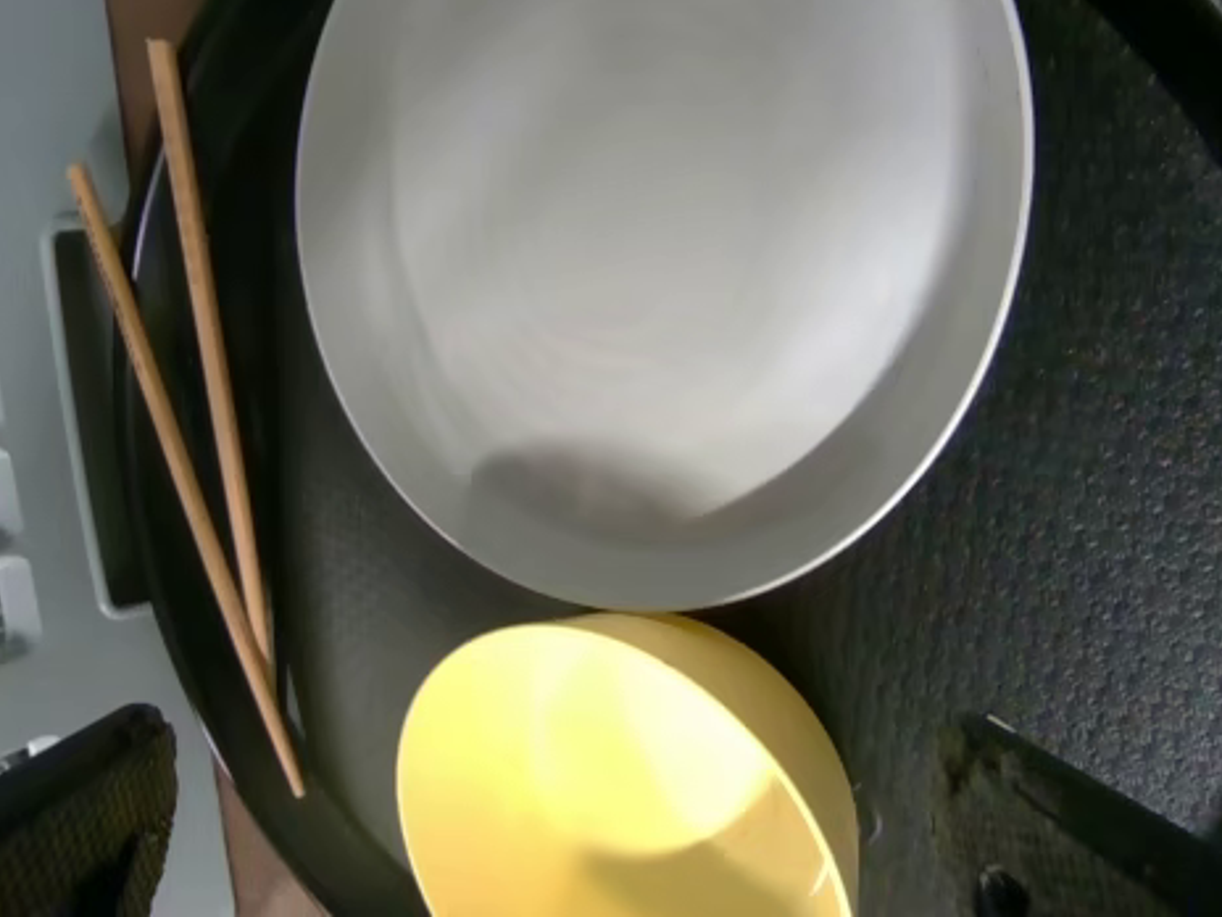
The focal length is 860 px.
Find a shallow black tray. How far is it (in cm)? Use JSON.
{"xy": [1120, 586], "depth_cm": 16.7}
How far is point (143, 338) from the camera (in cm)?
29.8
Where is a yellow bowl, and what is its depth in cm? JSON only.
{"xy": [622, 781], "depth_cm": 23.9}
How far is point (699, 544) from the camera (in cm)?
21.0
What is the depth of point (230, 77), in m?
0.27
